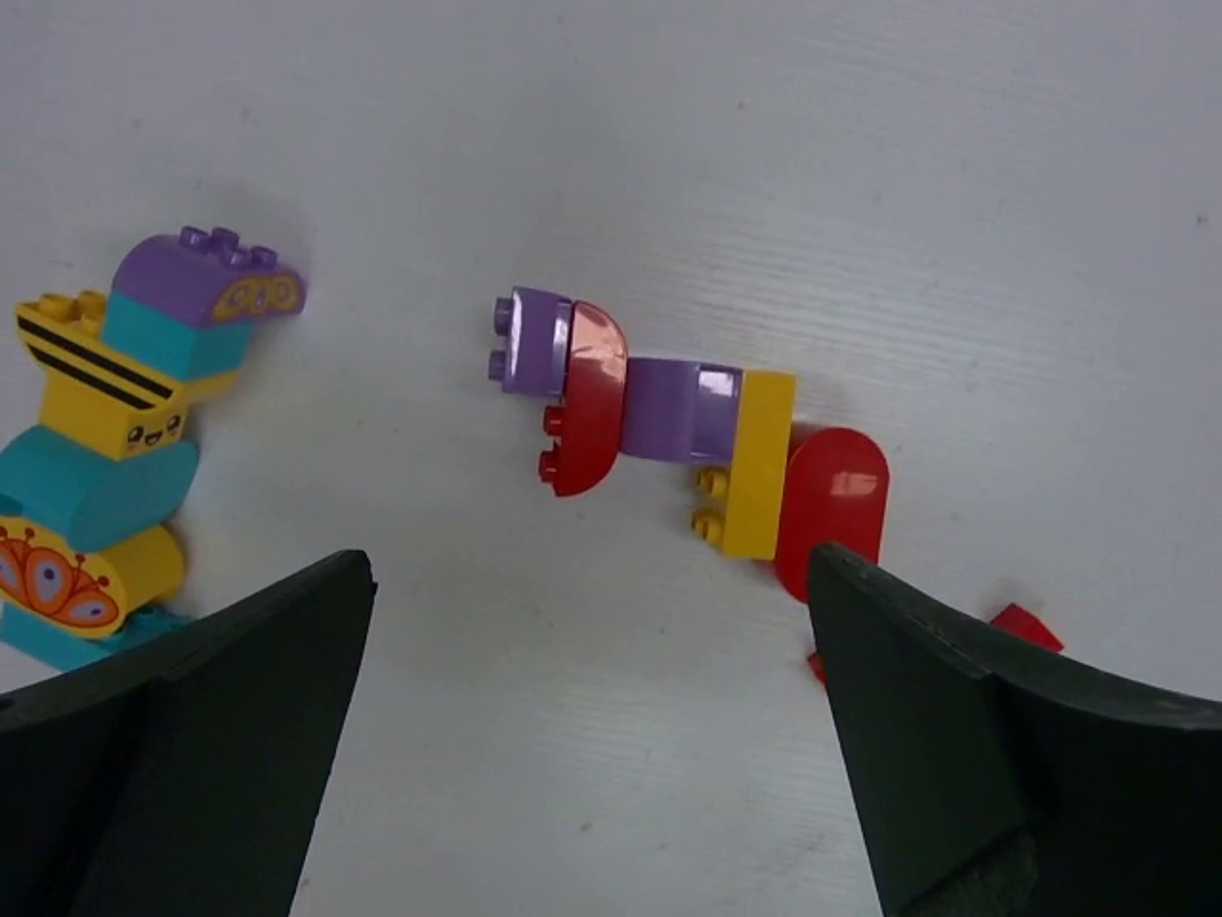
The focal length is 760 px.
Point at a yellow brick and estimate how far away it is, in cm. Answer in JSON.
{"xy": [753, 486], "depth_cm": 25.4}
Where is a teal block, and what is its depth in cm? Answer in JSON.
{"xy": [142, 333], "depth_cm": 24.3}
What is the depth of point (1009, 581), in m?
0.293
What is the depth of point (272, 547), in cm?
30.9
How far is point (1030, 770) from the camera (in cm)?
7.0
